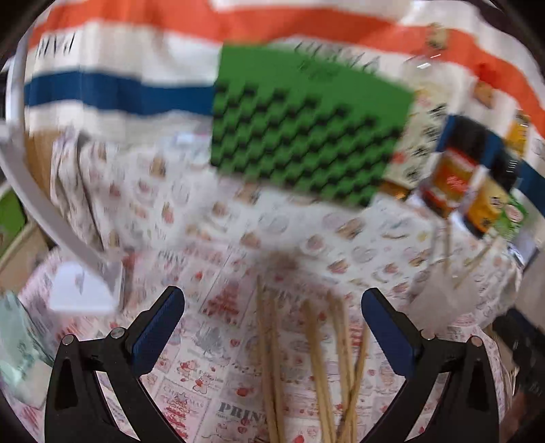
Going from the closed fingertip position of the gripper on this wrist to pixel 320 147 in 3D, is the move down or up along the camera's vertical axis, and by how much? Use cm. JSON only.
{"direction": "up", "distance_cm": 10.5}

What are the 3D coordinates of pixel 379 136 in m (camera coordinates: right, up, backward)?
(0.094, 0.079, -0.152)

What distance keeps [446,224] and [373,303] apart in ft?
0.799

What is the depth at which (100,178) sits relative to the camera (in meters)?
0.260

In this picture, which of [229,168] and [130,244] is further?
[130,244]

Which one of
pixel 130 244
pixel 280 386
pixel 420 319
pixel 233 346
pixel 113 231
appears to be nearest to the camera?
pixel 280 386

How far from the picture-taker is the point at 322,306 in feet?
0.873

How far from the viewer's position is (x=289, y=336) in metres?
0.225

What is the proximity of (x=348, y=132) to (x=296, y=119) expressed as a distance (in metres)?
0.045

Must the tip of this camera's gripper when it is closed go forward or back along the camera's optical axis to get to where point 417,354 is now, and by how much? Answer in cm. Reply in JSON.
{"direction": "back", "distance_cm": 7.9}

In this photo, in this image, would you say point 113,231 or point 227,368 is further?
point 113,231

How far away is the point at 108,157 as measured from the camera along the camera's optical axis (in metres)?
0.242

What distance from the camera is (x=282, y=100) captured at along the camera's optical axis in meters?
0.150

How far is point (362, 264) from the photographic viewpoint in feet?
0.918

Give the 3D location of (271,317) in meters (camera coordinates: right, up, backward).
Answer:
(0.000, -0.110, -0.241)

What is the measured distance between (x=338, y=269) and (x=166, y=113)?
0.331 meters

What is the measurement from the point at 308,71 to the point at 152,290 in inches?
11.96

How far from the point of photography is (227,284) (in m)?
0.268

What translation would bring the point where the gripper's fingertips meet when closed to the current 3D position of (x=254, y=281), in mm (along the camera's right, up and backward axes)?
(-22, -39, -151)

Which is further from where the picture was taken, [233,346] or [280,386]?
[233,346]

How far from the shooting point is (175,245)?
301mm

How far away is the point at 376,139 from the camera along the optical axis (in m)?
0.155

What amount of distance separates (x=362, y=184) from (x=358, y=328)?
19.1 centimetres

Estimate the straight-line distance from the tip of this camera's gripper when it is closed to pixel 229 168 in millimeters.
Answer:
126

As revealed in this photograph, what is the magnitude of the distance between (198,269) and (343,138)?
0.795 feet

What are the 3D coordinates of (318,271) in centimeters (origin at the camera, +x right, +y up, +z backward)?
(7.1, -6.5, -30.3)

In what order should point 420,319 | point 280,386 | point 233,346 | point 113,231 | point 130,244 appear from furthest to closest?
1. point 130,244
2. point 113,231
3. point 420,319
4. point 233,346
5. point 280,386
